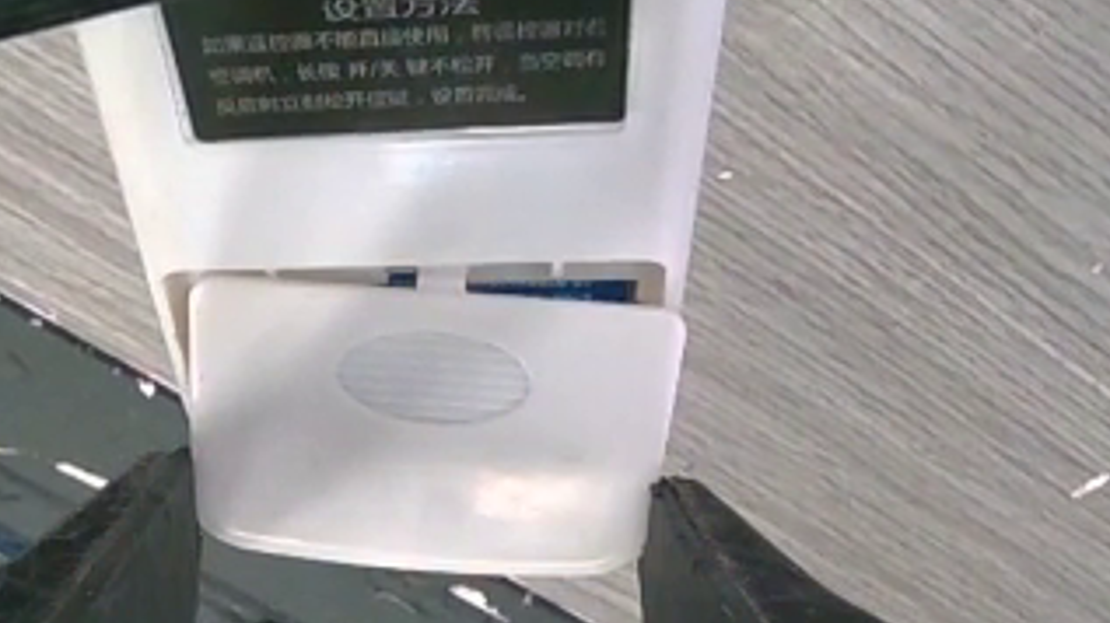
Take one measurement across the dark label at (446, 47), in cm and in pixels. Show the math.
Actual size: about 3.7 cm
Edge pixels: (175, 60), (629, 39)
Size in pixels = sqrt((629 - 175)^2 + (60 - 39)^2) = 454 px
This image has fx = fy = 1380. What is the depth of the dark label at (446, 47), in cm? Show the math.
Distance from the camera = focal length * actual size / size in pixels = 1380 * 3.7 / 454 = 11.2 cm
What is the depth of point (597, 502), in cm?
14.1
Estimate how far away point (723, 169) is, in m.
0.26
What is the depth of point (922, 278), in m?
0.27
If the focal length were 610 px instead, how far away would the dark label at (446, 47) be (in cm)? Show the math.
Distance from the camera = focal length * actual size / size in pixels = 610 * 3.7 / 454 = 5.0 cm
